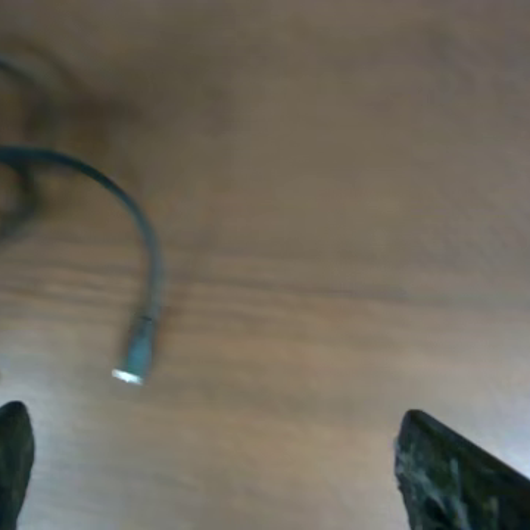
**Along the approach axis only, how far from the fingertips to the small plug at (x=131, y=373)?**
18.0 cm

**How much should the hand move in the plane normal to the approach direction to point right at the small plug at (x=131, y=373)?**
5.7 cm to the left and 12.2 cm down

